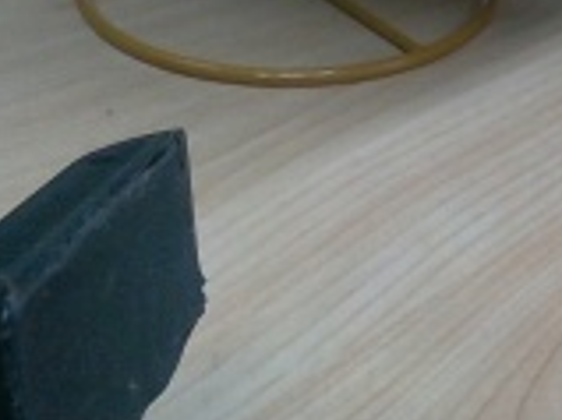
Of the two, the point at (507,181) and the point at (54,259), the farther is the point at (507,181).
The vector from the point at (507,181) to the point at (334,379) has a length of 80 mm.
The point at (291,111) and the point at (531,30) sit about 103 mm from each other.
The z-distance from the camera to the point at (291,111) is 240 mm.
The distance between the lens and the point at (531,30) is 273 mm.
